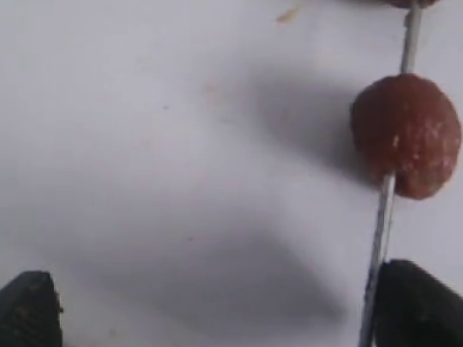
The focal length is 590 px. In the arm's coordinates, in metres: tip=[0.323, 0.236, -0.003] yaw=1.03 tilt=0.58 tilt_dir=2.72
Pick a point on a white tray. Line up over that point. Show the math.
White tray: pixel (80, 99)
Where the gripper would land: (218, 306)
Offset right in the picture ≈ -0.037 m
Offset up in the picture ≈ 0.051 m
Picture right, in the arm's axes = (cos(yaw), sin(yaw)) = (cos(1.03), sin(1.03)) = (0.515, 0.857)
Picture up, in the arm's axes = (-sin(yaw), cos(yaw)) = (-0.857, 0.515)
Move = offset right * picture right + offset up * picture up = -0.037 * (0.515, 0.857) + 0.051 * (-0.857, 0.515) = (-0.063, -0.005) m
Target = tip + move = (0.323, 0.236) + (-0.063, -0.005) = (0.260, 0.231) m
Length of the move = sqrt((-0.063)^2 + (-0.005)^2) = 0.063 m
Lined up before the move (within 0.02 m)? 0.063 >= 0.02, so no
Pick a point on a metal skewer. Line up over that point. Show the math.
Metal skewer: pixel (415, 13)
Where the gripper would land: (218, 306)
Offset right in the picture ≈ 0.047 m
Offset up in the picture ≈ 0.069 m
Picture right, in the arm's axes = (cos(yaw), sin(yaw)) = (cos(1.03), sin(1.03)) = (0.515, 0.857)
Picture up, in the arm's axes = (-sin(yaw), cos(yaw)) = (-0.857, 0.515)
Move = offset right * picture right + offset up * picture up = 0.047 * (0.515, 0.857) + 0.069 * (-0.857, 0.515) = (-0.035, 0.076) m
Target = tip + move = (0.323, 0.236) + (-0.035, 0.076) = (0.288, 0.312) m
Length of the move = sqrt((-0.035)^2 + 0.076^2) = 0.084 m
Lined up before the move (within 0.02 m)? 0.084 >= 0.02, so no
